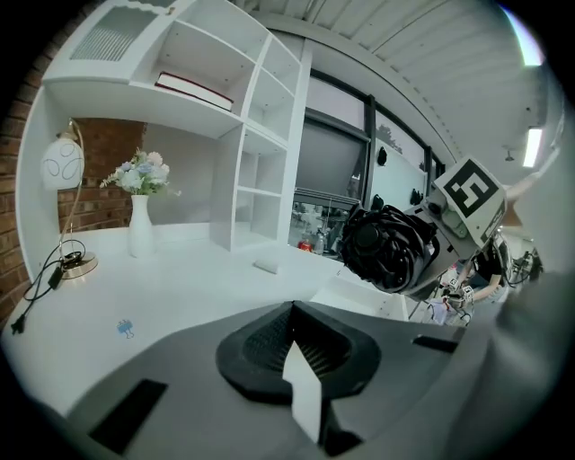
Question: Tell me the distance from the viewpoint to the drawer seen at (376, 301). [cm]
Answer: 42.0 centimeters.

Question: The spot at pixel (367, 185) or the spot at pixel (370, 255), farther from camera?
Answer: The spot at pixel (367, 185).

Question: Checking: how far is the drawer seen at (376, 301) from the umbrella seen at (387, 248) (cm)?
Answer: 47.7 centimeters.

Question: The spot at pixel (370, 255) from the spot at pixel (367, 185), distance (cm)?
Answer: 156.3 centimeters.

